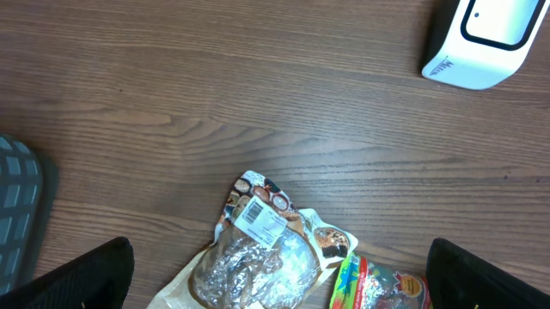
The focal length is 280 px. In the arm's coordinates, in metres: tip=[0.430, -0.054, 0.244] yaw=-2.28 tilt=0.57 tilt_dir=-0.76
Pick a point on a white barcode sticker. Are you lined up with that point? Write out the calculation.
White barcode sticker: pixel (259, 222)
Going straight down, the gripper lands at: (269, 206)
Offset right in the picture ≈ -0.011 m
Offset up in the picture ≈ -0.018 m
Picture right, in the arm's axes = (cos(yaw), sin(yaw)) = (cos(-2.28), sin(-2.28)) = (-0.651, -0.759)
Picture up, in the arm's axes = (-sin(yaw), cos(yaw)) = (0.759, -0.651)
Move = offset right × picture right + offset up × picture up = -0.011 × (-0.651, -0.759) + (-0.018) × (0.759, -0.651) = (-0.007, 0.020) m
New position = tip + move = (0.430, -0.054) + (-0.007, 0.020) = (0.423, -0.034) m
Distance to move = √((-0.007)² + 0.020²) = 0.021 m
Lined up (within 0.02 m)? 0.021 ≥ 0.02, so no
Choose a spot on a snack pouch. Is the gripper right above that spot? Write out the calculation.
Snack pouch: pixel (276, 252)
Going straight down, the gripper lands at: (269, 206)
Offset right in the picture ≈ 0.008 m
Offset up in the picture ≈ -0.049 m
Picture right, in the arm's axes = (cos(yaw), sin(yaw)) = (cos(-2.28), sin(-2.28)) = (-0.651, -0.759)
Picture up, in the arm's axes = (-sin(yaw), cos(yaw)) = (0.759, -0.651)
Move = offset right × picture right + offset up × picture up = 0.008 × (-0.651, -0.759) + (-0.049) × (0.759, -0.651) = (-0.042, 0.026) m
New position = tip + move = (0.430, -0.054) + (-0.042, 0.026) = (0.388, -0.028) m
Distance to move = √((-0.042)² + 0.026²) = 0.049 m
Lined up (within 0.02 m)? 0.049 ≥ 0.02, so no
